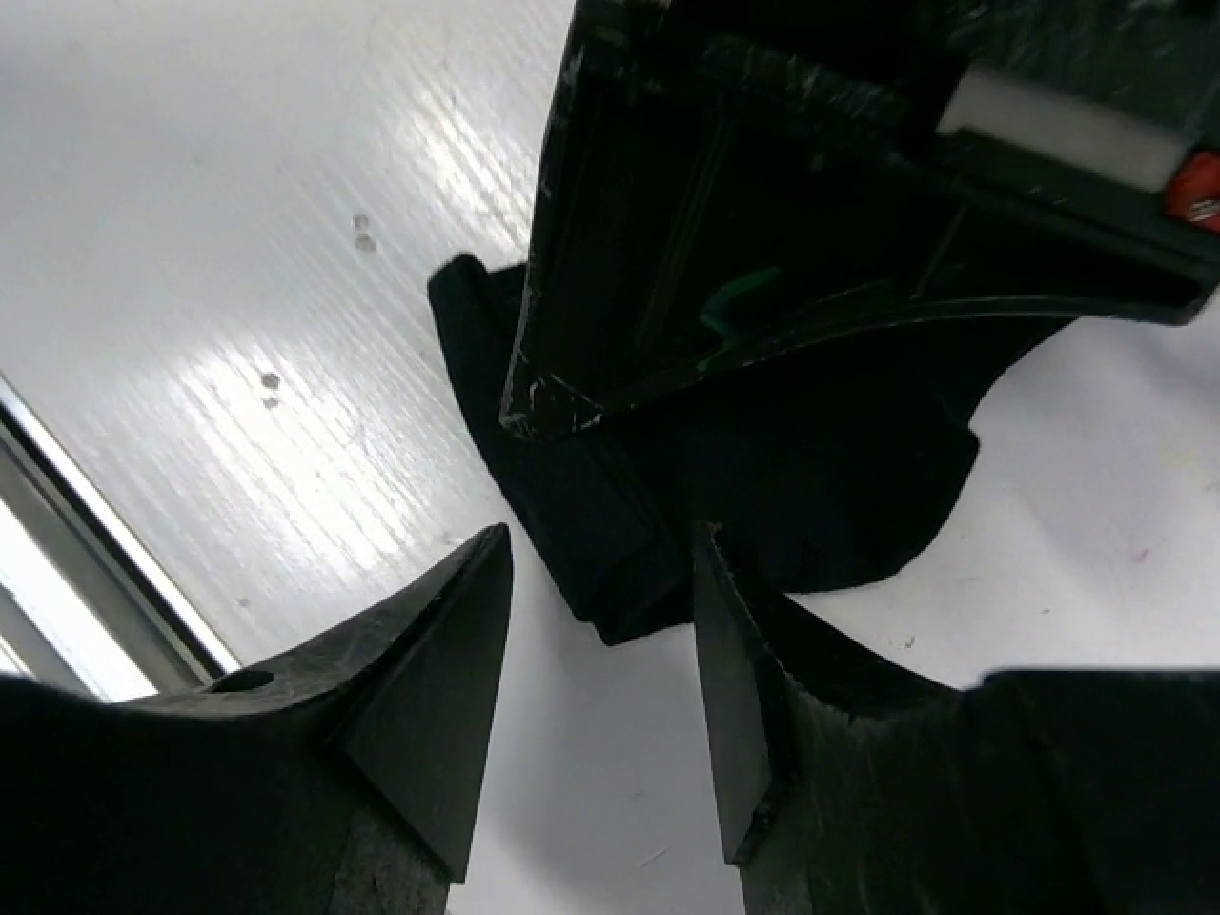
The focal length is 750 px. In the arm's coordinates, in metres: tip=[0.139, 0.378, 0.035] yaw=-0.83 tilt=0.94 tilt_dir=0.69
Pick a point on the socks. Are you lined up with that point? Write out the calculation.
Socks: at (593, 517)
Where the gripper would land, going straight down: (596, 541)
Offset right in the image ≈ 0.000 m
Offset up in the image ≈ 0.006 m
Image right, in the arm's axes = (cos(yaw), sin(yaw)) = (cos(-0.83), sin(-0.83)) = (0.675, -0.738)
Image up, in the arm's axes = (-sin(yaw), cos(yaw)) = (0.738, 0.675)
Move = offset right * image right + offset up * image up = 0.000 * (0.675, -0.738) + 0.006 * (0.738, 0.675) = (0.004, 0.004) m
Goal = tip + move = (0.139, 0.378) + (0.004, 0.004) = (0.143, 0.382) m
Length of the move = sqrt(0.004^2 + 0.004^2) = 0.006 m
Lined up (within 0.02 m)? 0.006 < 0.02, so yes
